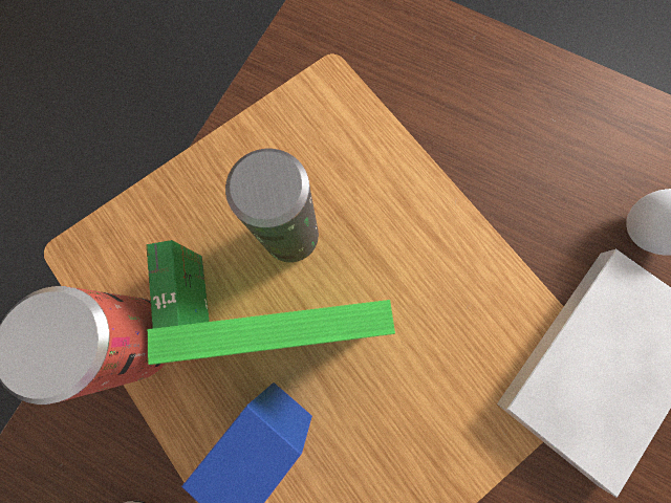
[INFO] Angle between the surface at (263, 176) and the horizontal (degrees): 0
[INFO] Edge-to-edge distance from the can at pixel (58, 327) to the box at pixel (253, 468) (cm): 8.6
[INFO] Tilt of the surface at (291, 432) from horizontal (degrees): 90
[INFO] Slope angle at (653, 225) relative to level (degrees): 64
